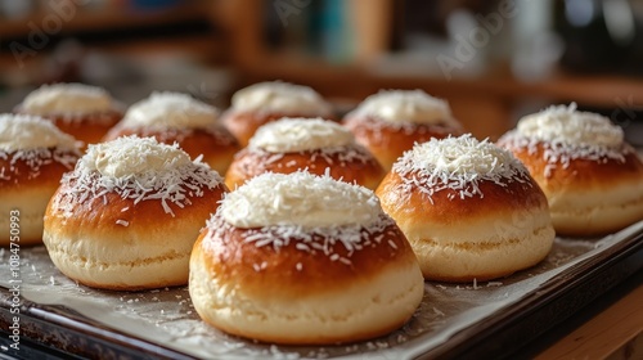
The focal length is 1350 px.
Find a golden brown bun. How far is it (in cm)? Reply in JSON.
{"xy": [302, 288], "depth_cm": 56.4}
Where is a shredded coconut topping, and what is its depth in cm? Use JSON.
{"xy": [304, 215], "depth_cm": 57.8}
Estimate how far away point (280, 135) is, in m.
0.75
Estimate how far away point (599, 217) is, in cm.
72.3
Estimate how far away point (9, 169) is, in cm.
71.9
